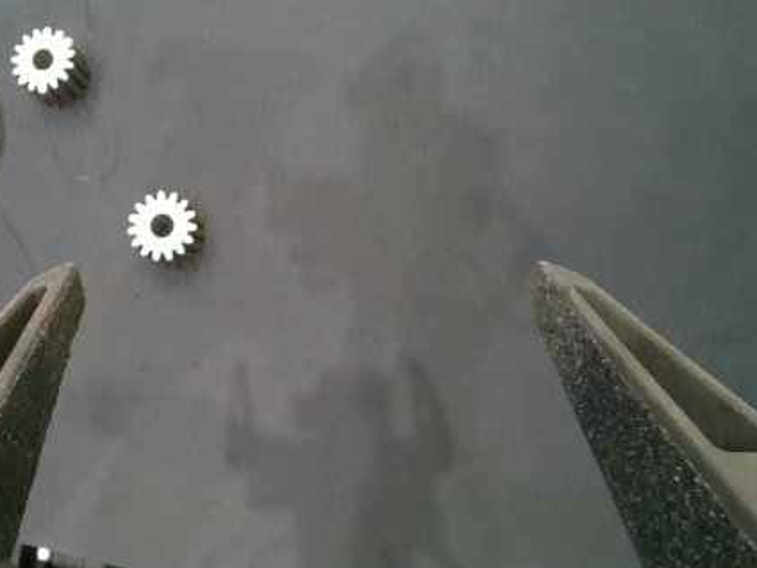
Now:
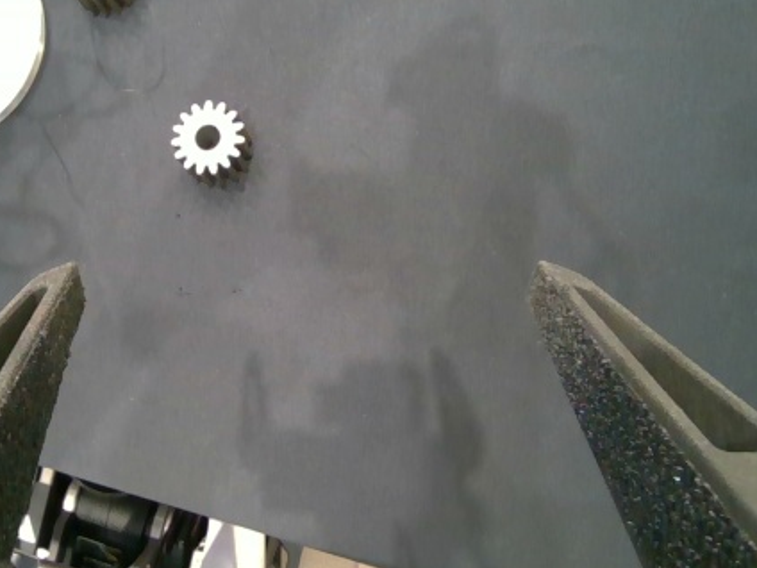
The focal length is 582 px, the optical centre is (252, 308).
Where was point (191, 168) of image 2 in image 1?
[148, 255]
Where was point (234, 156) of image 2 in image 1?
[188, 242]
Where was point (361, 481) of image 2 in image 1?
[322, 538]
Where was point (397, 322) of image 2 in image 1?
[346, 388]
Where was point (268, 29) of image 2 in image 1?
[213, 118]
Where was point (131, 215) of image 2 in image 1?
[92, 297]
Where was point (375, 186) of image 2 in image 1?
[320, 263]
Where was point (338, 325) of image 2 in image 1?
[293, 394]
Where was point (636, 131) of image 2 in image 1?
[548, 206]
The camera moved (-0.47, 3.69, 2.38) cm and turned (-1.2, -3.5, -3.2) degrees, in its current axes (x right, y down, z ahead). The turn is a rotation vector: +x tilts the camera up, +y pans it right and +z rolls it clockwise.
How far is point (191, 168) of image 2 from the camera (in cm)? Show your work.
Same point in image 1: (148, 255)
Lens distortion: small
With the camera's turn undone = (148, 255) rotated by (1.2, 3.5, 3.2) degrees = (188, 239)
Parallax in y = 239 - 168 = 71 px
Pixels from centre = 239 - 308 = -69 px
Depth = (focal length · move down - pixels from centre · move ahead) / parallax = (582 · 3.69 - (-69) · 2.38) / 71 = (2147.58 - (-164.22)) / 71 = 2311.8 / 71 = 32.6 cm
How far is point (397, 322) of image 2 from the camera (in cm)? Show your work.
Same point in image 1: (346, 388)
Lens distortion: small
With the camera's turn undone = (346, 388) rotated by (1.2, 3.5, 3.2) degrees = (378, 383)
Parallax in y = 383 - 322 = 61 px
Pixels from centre = 383 - 308 = 75 px
Depth = (focal length · move down - pixels from centre · move ahead) / parallax = (582 · 3.69 - 75 · 2.38) / 61 = (2147.58 - 178.5) / 61 = 1969.08 / 61 = 32.3 cm
